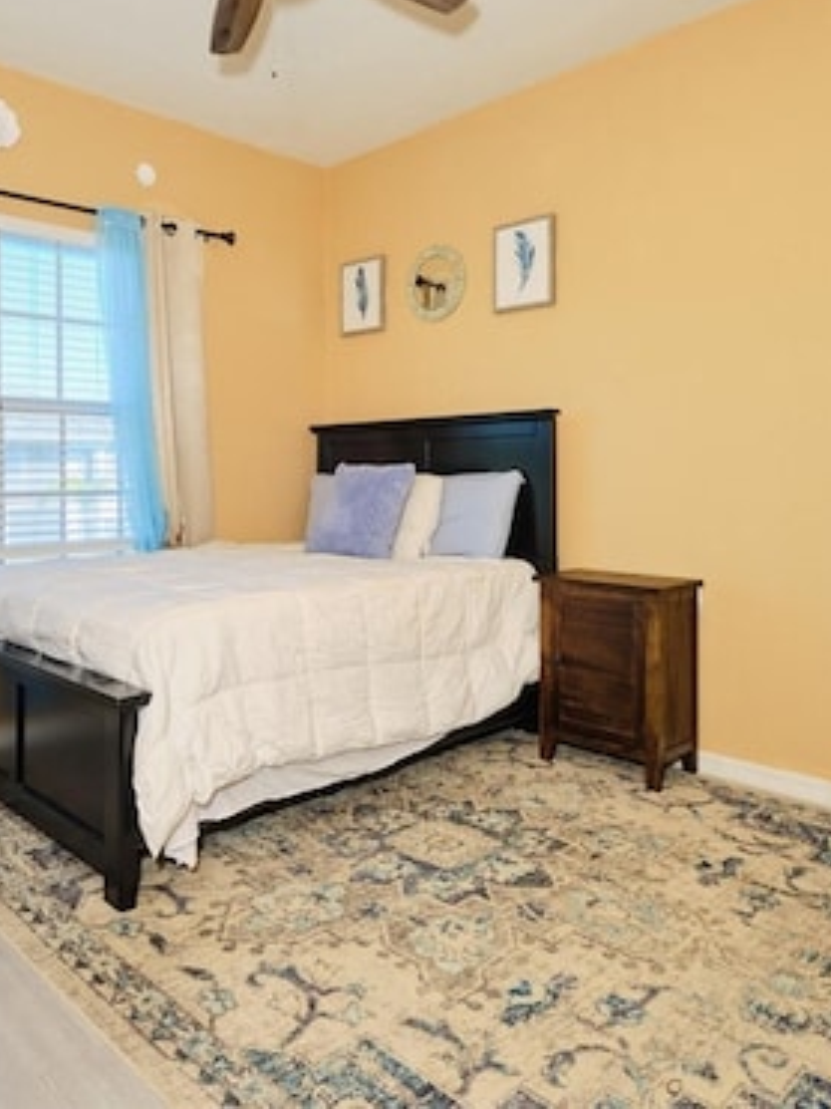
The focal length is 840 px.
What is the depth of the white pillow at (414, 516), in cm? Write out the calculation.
Edge pixels: (433, 474), (408, 559)
Real span ~ 39.0 cm
Apparent span = sqrt((433 - 408)**2 + (559 - 474)**2) = 89 px
Distance = focal length * real span / apparent span = 840 * 39.0 / 89 = 368.1 cm
